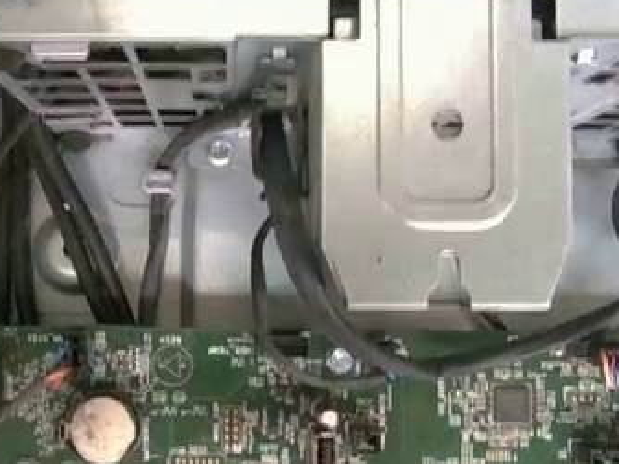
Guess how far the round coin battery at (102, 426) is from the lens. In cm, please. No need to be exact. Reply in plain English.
The z-distance from the camera to the round coin battery at (102, 426) is 22 cm.
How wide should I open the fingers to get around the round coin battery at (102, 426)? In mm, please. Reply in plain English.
A grasp on the round coin battery at (102, 426) requires a jaw opening of about 20 mm.
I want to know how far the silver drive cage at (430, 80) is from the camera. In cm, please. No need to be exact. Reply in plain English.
The silver drive cage at (430, 80) lies at roughly 14 cm from the camera.
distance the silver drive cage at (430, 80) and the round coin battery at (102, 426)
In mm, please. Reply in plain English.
The real-world distance between the silver drive cage at (430, 80) and the round coin battery at (102, 426) is approximately 135 mm.
